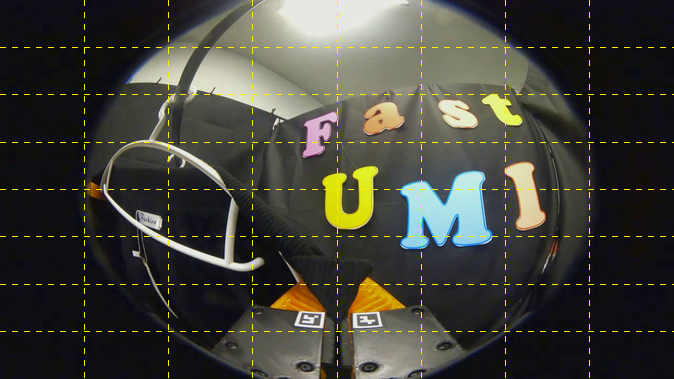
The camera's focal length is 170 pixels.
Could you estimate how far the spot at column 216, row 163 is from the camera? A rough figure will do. 102cm
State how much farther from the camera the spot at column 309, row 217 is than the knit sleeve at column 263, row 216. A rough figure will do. 77cm
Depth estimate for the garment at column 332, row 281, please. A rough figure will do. 10cm
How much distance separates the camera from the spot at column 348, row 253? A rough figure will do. 71cm
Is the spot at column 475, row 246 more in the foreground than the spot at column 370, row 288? No
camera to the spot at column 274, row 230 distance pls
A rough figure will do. 13cm
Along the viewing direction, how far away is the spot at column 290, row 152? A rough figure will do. 116cm
